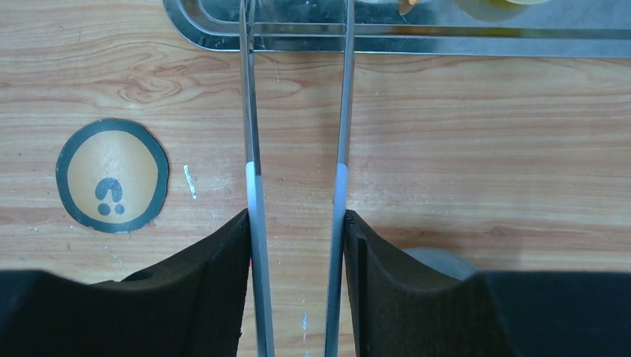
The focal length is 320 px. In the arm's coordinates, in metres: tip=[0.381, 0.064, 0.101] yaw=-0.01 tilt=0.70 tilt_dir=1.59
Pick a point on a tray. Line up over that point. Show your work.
Tray: at (446, 43)
Where the gripper would land: (308, 183)
Gap right in the picture ≈ 0.091 m
Gap up in the picture ≈ 0.096 m
Picture right, in the arm's axes = (cos(yaw), sin(yaw)) = (cos(-0.01), sin(-0.01)) = (1.000, -0.010)
Picture up, in the arm's axes = (-sin(yaw), cos(yaw)) = (0.010, 1.000)
Move = gap right × picture right + gap up × picture up = 0.091 × (1.000, -0.010) + 0.096 × (0.010, 1.000) = (0.092, 0.095) m
New position = tip + move = (0.381, 0.064) + (0.092, 0.095) = (0.473, 0.159) m
Distance to move = √(0.092² + 0.095²) = 0.132 m
Lined up to begin with (within 0.02 m)? 0.132 ≥ 0.02, so no
